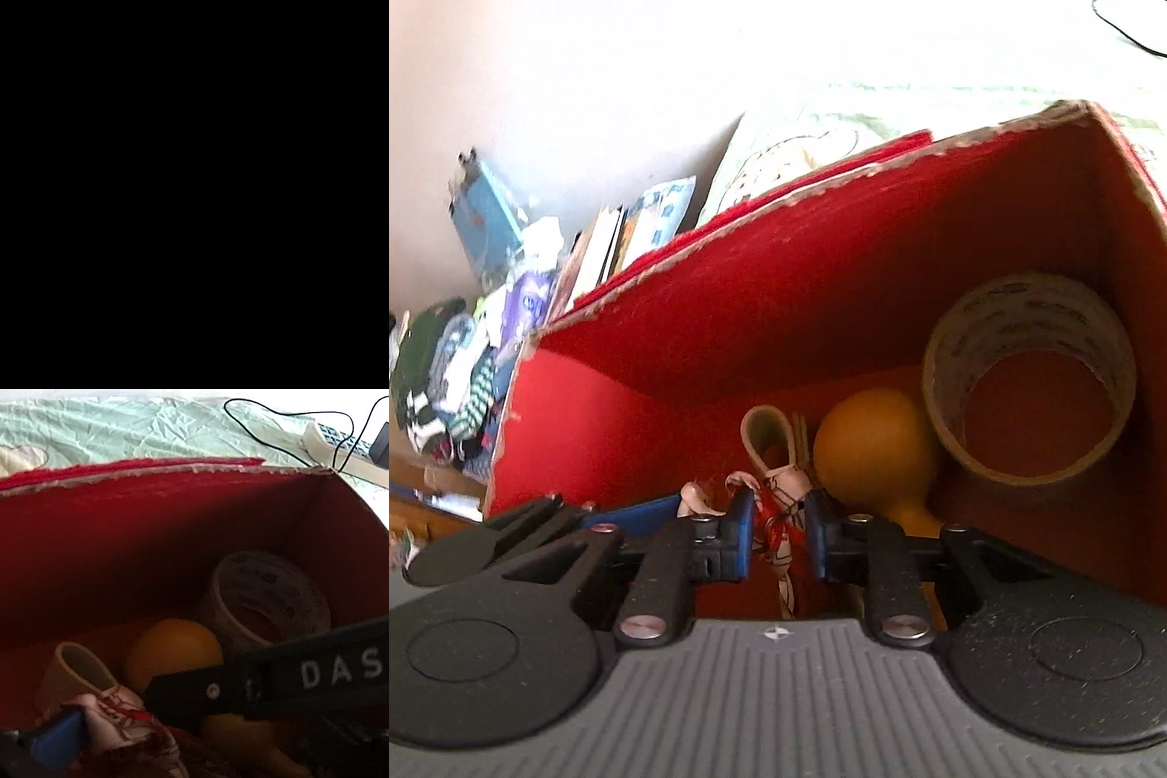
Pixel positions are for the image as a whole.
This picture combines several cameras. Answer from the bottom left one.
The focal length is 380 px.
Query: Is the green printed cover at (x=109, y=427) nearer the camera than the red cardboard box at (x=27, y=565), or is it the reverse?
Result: red cardboard box
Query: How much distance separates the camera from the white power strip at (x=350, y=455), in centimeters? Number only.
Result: 49.9
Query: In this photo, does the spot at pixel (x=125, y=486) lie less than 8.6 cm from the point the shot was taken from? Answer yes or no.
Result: no
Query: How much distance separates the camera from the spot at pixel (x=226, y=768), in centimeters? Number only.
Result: 18.0
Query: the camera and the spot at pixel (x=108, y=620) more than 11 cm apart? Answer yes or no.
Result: yes
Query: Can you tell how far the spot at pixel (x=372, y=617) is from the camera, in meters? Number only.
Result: 0.214
